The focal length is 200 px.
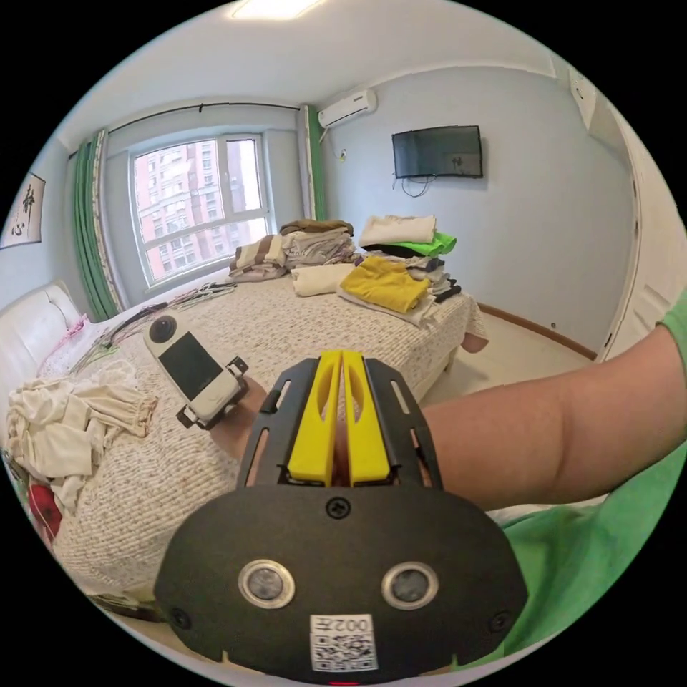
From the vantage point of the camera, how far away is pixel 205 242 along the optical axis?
6.743 ft

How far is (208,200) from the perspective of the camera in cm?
181.6

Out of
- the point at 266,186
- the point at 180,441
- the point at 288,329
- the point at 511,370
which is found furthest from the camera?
the point at 266,186

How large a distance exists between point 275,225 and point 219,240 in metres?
0.83

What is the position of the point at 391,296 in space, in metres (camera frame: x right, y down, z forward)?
(0.139, -0.170, 0.613)

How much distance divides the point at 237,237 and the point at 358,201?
174.8cm

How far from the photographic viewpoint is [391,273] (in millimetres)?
694

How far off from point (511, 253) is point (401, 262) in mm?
1730

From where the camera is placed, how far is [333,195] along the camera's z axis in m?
2.50

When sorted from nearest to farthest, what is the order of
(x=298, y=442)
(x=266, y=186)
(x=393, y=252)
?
(x=298, y=442), (x=393, y=252), (x=266, y=186)

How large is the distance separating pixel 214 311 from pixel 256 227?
8.028 ft

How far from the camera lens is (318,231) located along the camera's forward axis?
95.0 centimetres

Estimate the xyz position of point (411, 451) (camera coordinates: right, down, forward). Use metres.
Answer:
(0.023, 0.037, 0.066)

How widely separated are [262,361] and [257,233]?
292.6cm

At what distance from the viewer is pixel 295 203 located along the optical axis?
249.3 centimetres

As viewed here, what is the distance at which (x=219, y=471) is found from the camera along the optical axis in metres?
0.26

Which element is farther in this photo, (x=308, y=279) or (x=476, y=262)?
(x=476, y=262)

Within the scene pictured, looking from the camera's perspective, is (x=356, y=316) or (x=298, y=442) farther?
(x=356, y=316)

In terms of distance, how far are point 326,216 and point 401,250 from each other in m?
2.63

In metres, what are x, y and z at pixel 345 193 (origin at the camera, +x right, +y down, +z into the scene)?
(-0.024, -2.225, 2.359)

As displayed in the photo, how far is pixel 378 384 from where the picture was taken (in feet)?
0.31

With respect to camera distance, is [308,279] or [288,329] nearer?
[288,329]

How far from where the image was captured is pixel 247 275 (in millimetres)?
1074
